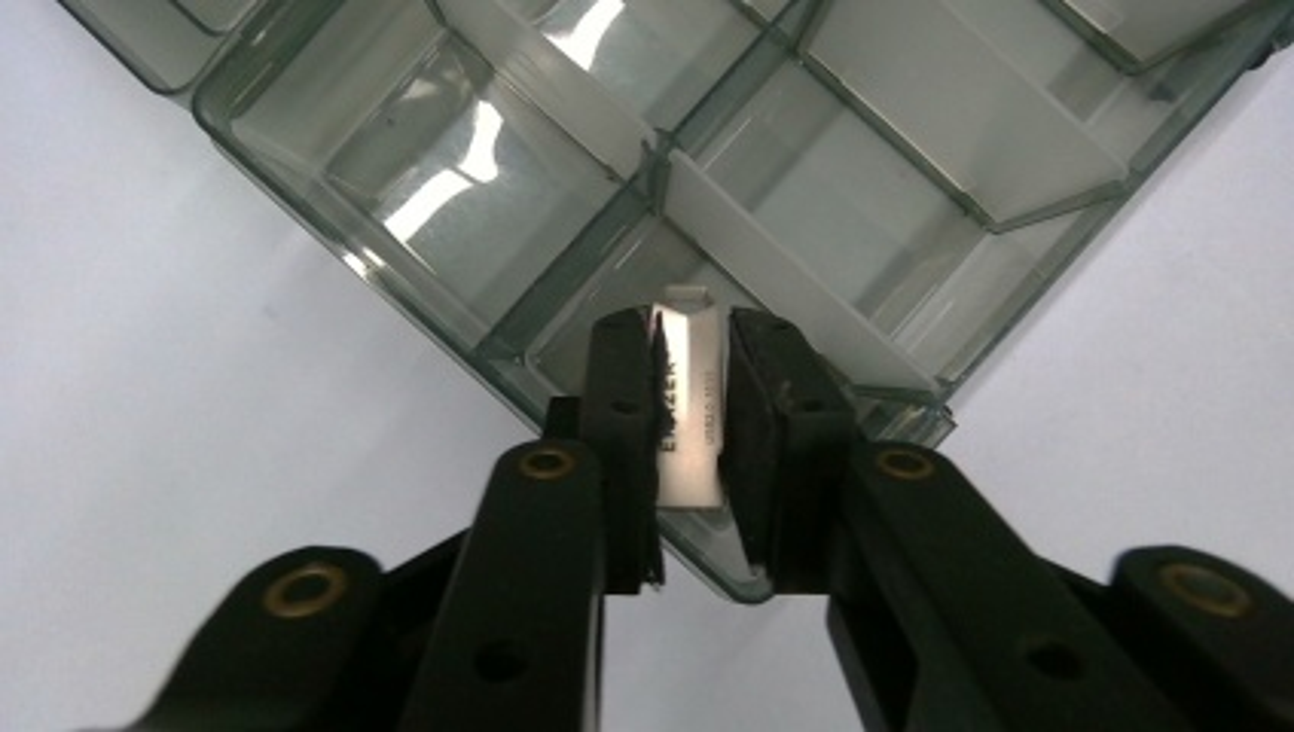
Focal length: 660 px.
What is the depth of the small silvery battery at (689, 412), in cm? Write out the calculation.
Physical span ≈ 2.8 cm
Edges: (689, 315), (689, 507)
Span in pixels = 507 − 315 = 192 px
Depth = focal length × physical span / span in pixels = 660 × 2.8 / 192 = 9.6 cm
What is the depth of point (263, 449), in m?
0.15
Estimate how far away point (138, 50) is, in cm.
12.8
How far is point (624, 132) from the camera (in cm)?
12.0
